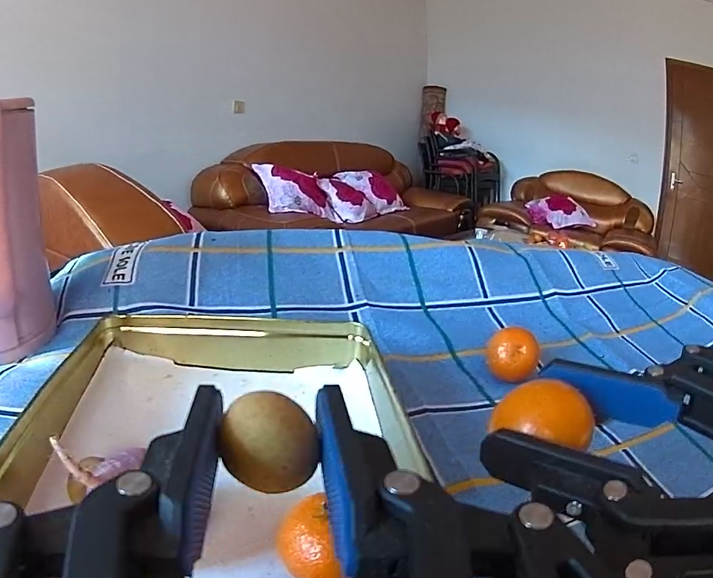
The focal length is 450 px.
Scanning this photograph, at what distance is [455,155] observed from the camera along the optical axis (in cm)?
399.6

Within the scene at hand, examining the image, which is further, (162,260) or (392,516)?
(162,260)

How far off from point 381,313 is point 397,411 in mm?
210

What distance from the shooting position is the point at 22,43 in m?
1.545

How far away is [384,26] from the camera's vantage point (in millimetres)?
3735

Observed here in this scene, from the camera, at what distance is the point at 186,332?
0.306m

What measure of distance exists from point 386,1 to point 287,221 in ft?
9.403

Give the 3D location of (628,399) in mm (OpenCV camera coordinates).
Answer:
(103, 39, 139)

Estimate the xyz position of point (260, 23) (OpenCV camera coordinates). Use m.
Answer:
(-0.601, -1.886, 2.708)

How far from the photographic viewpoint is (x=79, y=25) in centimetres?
176.1

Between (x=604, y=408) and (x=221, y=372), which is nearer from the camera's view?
(x=604, y=408)

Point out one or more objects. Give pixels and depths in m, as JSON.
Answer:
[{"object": "gold tray", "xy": [236, 342], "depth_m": 0.314}, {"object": "brown-green fruit", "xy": [267, 441], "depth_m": 0.099}]

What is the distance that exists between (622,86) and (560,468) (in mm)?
4530

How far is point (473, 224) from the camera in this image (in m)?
3.670

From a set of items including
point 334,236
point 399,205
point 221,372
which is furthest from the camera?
point 399,205

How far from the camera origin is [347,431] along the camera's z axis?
3.84 inches

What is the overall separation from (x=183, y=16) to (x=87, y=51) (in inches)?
27.16

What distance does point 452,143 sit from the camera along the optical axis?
403.9 centimetres
